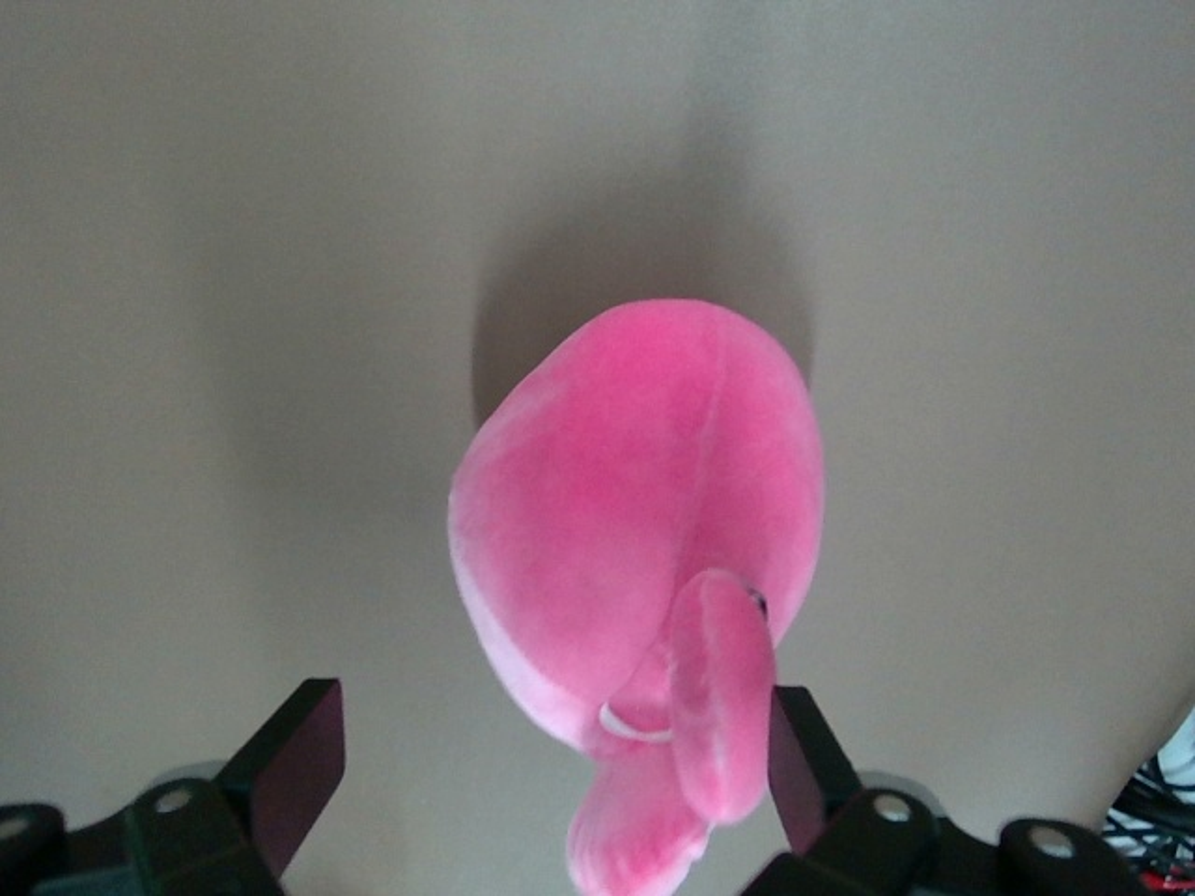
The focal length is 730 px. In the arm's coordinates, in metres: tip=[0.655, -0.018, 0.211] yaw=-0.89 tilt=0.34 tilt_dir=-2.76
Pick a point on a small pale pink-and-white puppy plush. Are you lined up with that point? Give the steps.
Small pale pink-and-white puppy plush: pixel (637, 499)
Where the gripper would land: (590, 574)
Gap right in the image ≈ 0.013 m
Gap up in the image ≈ 0.021 m
Image right, in the arm's axes = (cos(yaw), sin(yaw)) = (cos(-0.89), sin(-0.89)) = (0.629, -0.777)
Image up, in the arm's axes = (-sin(yaw), cos(yaw)) = (0.777, 0.629)
Move = gap right × image right + gap up × image up = 0.013 × (0.629, -0.777) + 0.021 × (0.777, 0.629) = (0.024, 0.003) m
Target = tip + move = (0.655, -0.018) + (0.024, 0.003) = (0.679, -0.015) m
Distance to move = √(0.024² + 0.003²) = 0.024 m
Lined up (within 0.02 m)? 0.024 ≥ 0.02, so no
